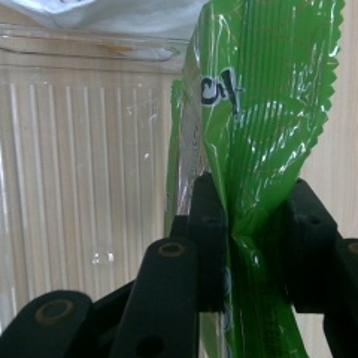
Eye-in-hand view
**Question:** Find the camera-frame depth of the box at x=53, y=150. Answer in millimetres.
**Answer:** Roughly 221 millimetres.

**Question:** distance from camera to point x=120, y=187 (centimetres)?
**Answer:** Roughly 23.3 centimetres.

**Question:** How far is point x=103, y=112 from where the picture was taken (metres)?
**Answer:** Roughly 0.224 metres.

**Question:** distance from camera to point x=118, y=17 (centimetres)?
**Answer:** Roughly 14.0 centimetres.

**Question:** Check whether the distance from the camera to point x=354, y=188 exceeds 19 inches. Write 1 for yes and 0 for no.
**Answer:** 0

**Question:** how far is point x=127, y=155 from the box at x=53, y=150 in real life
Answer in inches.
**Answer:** Roughly 1.8 inches.

